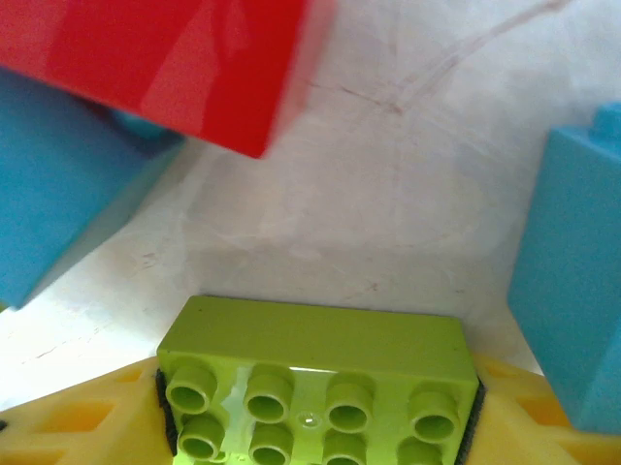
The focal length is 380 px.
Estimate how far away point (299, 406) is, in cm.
7.7
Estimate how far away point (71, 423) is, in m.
0.069
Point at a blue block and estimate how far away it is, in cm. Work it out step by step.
Pixel: (566, 286)
Opposite edges: (564, 128), (564, 411)
Span in the image = 411 − 128 = 283 px
Physical span ≈ 4.5 cm
Distance from the camera = focal length × physical span / span in the image = 380 × 4.5 / 283 = 6.0 cm
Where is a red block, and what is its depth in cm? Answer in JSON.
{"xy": [214, 70], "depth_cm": 3.9}
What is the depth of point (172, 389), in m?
0.075
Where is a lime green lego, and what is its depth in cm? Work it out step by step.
Pixel: (277, 383)
Opposite edges: (167, 380), (477, 380)
Span in the image = 477 − 167 = 310 px
Physical span ≈ 6.0 cm
Distance from the camera = focal length × physical span / span in the image = 380 × 6.0 / 310 = 7.4 cm
